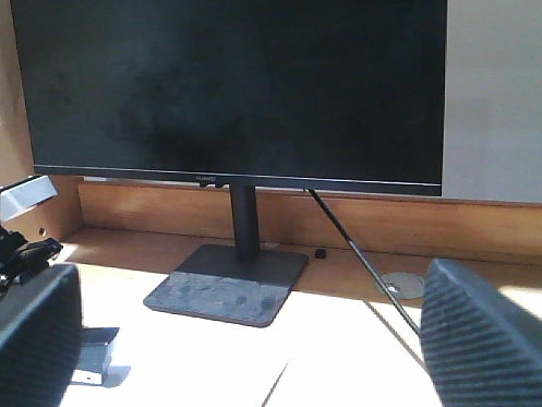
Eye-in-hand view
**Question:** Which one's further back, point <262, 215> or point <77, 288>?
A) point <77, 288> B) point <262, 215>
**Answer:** B) point <262, 215>

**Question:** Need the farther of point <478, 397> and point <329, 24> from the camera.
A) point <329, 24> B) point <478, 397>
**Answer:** A) point <329, 24>

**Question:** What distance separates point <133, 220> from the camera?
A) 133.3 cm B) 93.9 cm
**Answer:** B) 93.9 cm

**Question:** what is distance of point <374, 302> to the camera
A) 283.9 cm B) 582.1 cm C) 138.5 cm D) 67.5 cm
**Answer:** D) 67.5 cm

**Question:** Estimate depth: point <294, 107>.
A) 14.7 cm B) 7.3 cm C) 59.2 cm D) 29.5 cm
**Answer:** C) 59.2 cm

